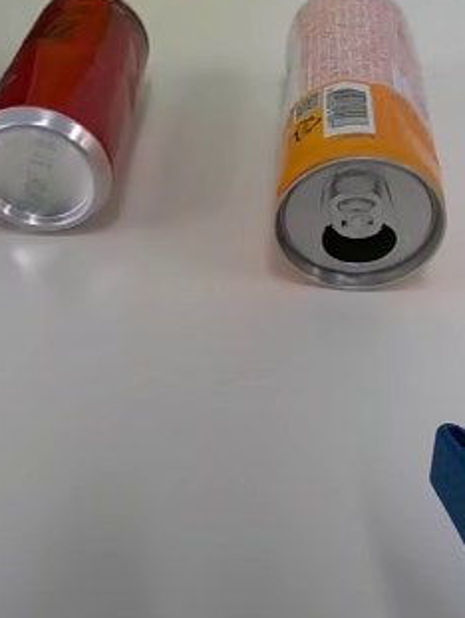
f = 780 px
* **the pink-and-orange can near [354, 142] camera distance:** 9.1 inches
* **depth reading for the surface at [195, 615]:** 7.4 inches
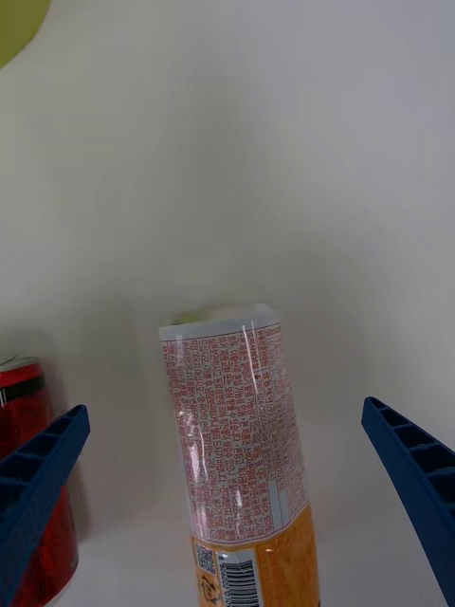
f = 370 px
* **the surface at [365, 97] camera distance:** 7.3 inches
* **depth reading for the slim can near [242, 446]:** 5.4 inches
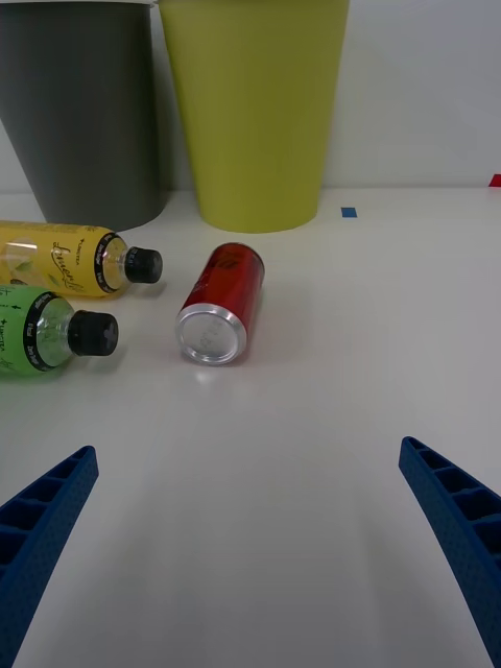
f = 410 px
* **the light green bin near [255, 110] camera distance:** 16.1 inches
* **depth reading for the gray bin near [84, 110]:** 16.7 inches
